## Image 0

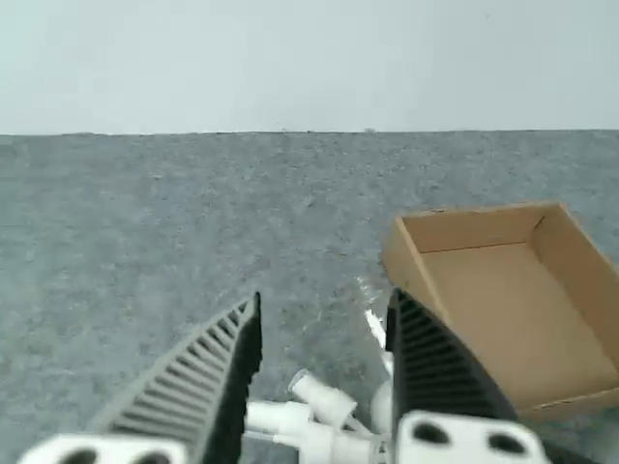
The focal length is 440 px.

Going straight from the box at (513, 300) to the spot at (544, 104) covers 10.0 inches.
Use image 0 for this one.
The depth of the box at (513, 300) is 12.7 inches.
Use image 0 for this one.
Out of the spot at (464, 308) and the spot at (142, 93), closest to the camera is the spot at (464, 308).
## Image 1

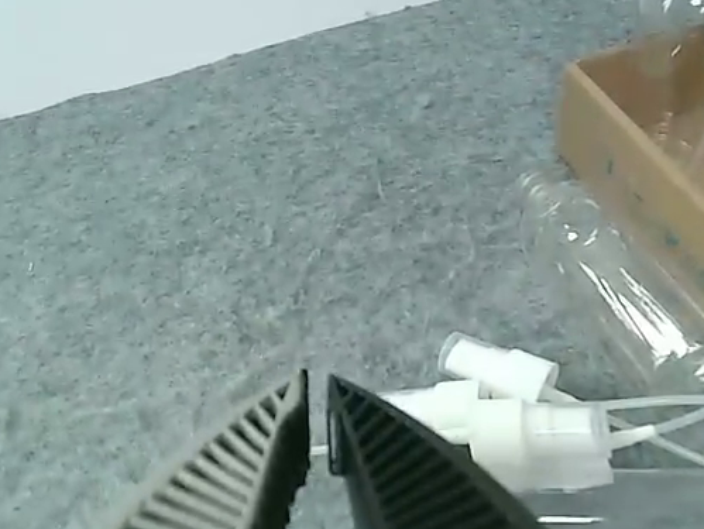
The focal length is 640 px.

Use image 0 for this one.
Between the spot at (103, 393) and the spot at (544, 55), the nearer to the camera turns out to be the spot at (103, 393).
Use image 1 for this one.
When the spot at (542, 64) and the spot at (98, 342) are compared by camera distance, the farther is the spot at (542, 64).
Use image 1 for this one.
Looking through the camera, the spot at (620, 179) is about 12.3 inches away.
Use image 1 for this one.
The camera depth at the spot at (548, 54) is 17.4 inches.
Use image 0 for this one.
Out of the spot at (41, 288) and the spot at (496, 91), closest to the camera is the spot at (41, 288).
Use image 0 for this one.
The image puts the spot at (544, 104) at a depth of 18.2 inches.
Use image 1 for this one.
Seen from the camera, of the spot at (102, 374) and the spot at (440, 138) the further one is the spot at (440, 138).
